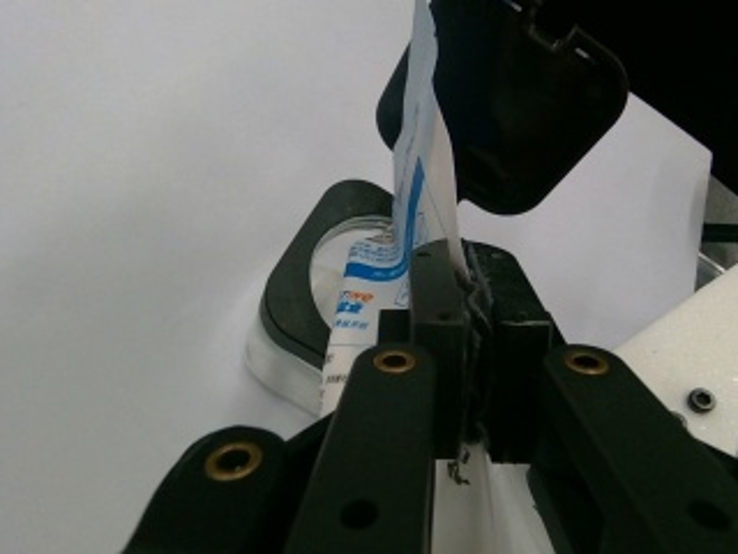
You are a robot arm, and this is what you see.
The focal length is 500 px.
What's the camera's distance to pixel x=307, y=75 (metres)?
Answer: Around 0.323 metres
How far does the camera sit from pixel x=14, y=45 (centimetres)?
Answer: Around 27.0 centimetres
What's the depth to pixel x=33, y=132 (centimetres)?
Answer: Around 25.4 centimetres
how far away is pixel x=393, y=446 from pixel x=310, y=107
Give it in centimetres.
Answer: Around 28.5 centimetres
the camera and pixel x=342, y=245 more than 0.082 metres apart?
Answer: Yes
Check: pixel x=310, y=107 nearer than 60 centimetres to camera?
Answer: Yes
